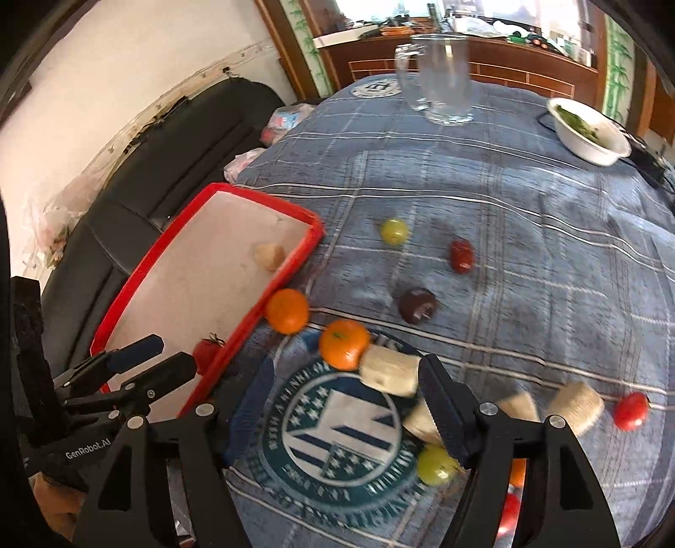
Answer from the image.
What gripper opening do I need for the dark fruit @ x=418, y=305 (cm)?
2.8 cm
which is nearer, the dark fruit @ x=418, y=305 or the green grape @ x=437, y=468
The green grape
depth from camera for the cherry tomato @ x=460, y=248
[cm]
19.3 cm
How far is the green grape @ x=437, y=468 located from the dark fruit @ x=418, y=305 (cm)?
11.0 cm
